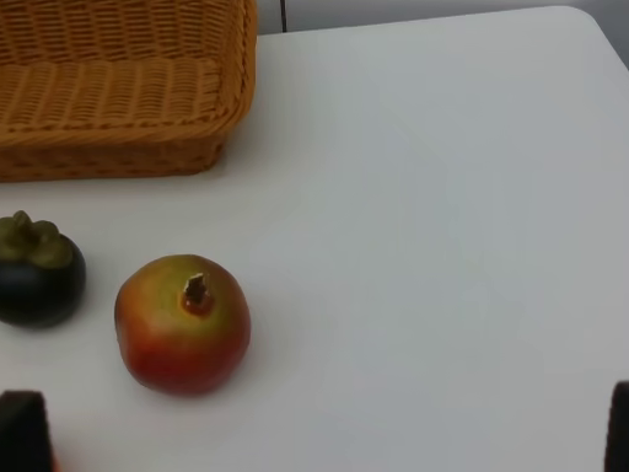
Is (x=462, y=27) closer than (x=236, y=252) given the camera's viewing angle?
No

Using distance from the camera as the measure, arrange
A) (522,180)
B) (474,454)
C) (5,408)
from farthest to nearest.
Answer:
(522,180)
(474,454)
(5,408)

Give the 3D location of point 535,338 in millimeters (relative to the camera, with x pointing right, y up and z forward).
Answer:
(128, -60, 434)

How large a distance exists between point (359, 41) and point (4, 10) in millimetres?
303

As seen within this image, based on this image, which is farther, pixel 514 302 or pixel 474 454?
pixel 514 302

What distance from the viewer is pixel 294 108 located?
0.59 meters

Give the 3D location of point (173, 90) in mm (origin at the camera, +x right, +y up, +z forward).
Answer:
(-119, 123, 625)

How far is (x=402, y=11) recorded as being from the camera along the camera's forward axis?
686 mm

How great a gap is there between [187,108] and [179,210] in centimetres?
12.5

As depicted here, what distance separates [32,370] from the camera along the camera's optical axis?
1.432ft

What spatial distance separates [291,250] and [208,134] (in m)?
0.09

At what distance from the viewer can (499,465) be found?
1.260 ft

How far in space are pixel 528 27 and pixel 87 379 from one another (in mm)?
466

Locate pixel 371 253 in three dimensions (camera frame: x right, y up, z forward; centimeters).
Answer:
(3.7, -1.2, 48.4)

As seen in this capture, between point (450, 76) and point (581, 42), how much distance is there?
120mm

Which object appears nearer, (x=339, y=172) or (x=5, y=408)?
(x=5, y=408)

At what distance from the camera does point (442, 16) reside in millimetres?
690

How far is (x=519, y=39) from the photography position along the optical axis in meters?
0.64

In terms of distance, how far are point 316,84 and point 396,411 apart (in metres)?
0.30

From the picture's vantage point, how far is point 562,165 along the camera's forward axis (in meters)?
0.53

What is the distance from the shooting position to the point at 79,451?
40.0 cm

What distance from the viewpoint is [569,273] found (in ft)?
1.53

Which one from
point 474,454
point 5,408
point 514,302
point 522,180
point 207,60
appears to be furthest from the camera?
point 207,60
